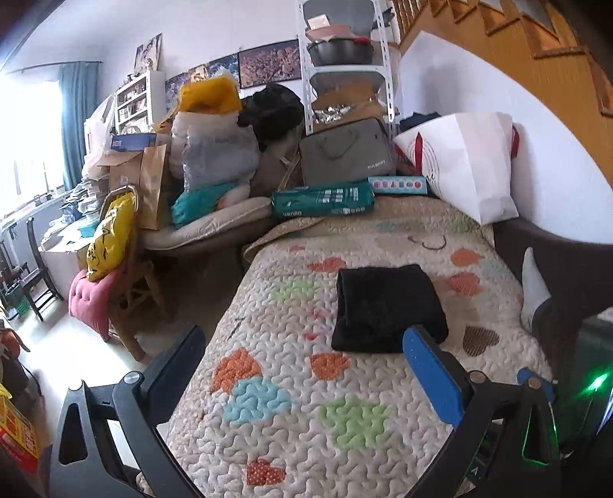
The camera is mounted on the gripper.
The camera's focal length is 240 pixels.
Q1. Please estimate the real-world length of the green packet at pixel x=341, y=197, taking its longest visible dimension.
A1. I'd guess 328 mm.

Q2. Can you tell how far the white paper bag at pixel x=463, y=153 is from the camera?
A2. 511 mm or so.

